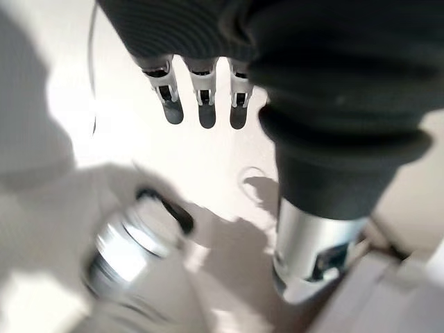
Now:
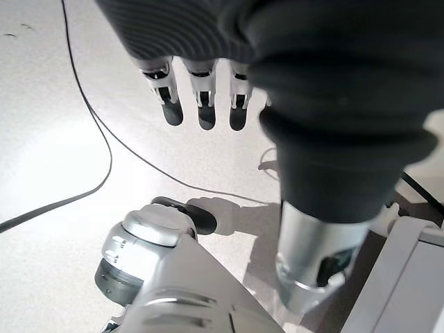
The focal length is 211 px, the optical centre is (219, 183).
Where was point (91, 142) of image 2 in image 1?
[91, 122]
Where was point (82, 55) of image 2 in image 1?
[99, 37]
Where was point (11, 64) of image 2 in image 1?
[27, 30]
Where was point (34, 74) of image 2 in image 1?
[48, 44]
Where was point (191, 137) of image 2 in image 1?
[190, 137]
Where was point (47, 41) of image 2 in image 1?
[68, 15]
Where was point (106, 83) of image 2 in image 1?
[118, 69]
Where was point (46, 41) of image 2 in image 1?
[66, 16]
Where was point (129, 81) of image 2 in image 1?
[140, 71]
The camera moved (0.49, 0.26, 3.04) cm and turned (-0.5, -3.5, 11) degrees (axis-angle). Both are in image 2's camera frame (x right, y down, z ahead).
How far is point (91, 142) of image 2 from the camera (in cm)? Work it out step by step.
Same point in image 1: (91, 122)
Lens distortion: small
With the camera's turn undone = (91, 122) rotated by (0.5, 3.5, -11) degrees = (99, 146)
Disparity in x = 99 − 91 = 8 px, too small to triangulate
Depth ≈ 56.4 cm
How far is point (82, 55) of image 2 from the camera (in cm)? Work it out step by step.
Same point in image 1: (99, 37)
Lens distortion: small
With the camera's turn undone = (99, 37) rotated by (0.5, 3.5, -11) degrees = (90, 63)
Disparity in x = 90 − 82 = 8 px, too small to triangulate
Depth ≈ 57.2 cm
